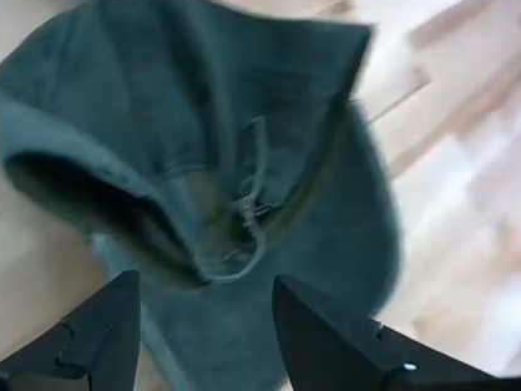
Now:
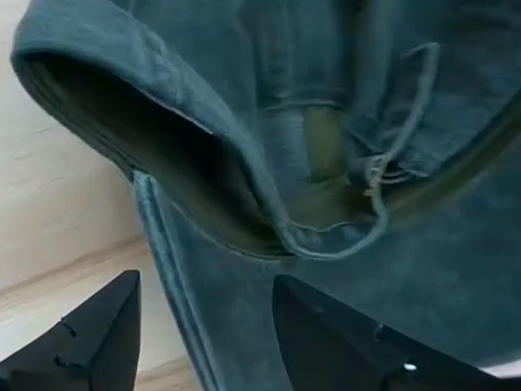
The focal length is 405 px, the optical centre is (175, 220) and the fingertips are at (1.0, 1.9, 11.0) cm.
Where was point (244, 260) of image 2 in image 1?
[176, 293]
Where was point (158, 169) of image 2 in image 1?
[106, 230]
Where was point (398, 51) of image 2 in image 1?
[238, 125]
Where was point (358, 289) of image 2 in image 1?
[259, 299]
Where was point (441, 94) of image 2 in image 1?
[273, 149]
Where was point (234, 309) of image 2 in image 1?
[180, 333]
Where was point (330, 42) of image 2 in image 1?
[192, 124]
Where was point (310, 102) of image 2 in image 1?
[188, 168]
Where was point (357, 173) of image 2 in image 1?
[234, 212]
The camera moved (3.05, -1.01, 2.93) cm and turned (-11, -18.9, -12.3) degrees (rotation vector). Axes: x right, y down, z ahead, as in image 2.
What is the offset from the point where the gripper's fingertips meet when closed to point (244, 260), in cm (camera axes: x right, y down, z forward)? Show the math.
Match in image 1: (176, 293)
Lens distortion: small
Without the rotation = (176, 293) rotated by (11, 18.9, 12.3) degrees = (305, 229)
Parallax in x = 305 - 244 = 61 px
Pixels from centre = 305 - 175 = 130 px
Depth = (focal length · move right - pixels from centre · move ahead) / parallax = (405 · 3.05 - 130 · 2.93) / 61 = (1235.25 - 380.9) / 61 = 854.35 / 61 = 14.0 cm
Right of the camera = (x - centre x) · depth / focal length = (244 - 175) · 14.0 / 405 = 2.4 cm
Down from the camera = (y - centre y) · depth / focal length = (260 - 220) · 14.0 / 405 = 1.4 cm
From the fingertips = (right, down, depth) - fingertips = (2.4, 1.4, 14.0) - (1.0, 1.9, 11.0) = (1.4, -0.5, 3.0) cm
If I closed now, would that point be between the fingertips? no
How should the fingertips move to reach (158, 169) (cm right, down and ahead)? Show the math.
Match in image 1: (106, 230)
Lens distortion: small
Without the rotation = (106, 230) rotated by (11, 18.9, 12.3) degrees = (248, 151)
Parallax in x = 248 - 158 = 90 px
Pixels from centre = 248 - 175 = 73 px
Depth = (focal length · move right - pixels from centre · move ahead) / parallax = (405 · 3.05 - 73 · 2.93) / 90 = (1235.25 - 213.89) / 90 = 1021.36 / 90 = 11.3 cm
Right of the camera = (x - centre x) · depth / focal length = (158 - 175) · 11.3 / 405 = -0.5 cm
Down from the camera = (y - centre y) · depth / focal length = (169 - 220) · 11.3 / 405 = -1.4 cm
From the fingertips = (right, down, depth) - fingertips = (-0.5, -1.4, 11.3) - (1.0, 1.9, 11.0) = (-1.5, -3.3, 0.3) cm
If I closed now, would that point be between the fingertips? no
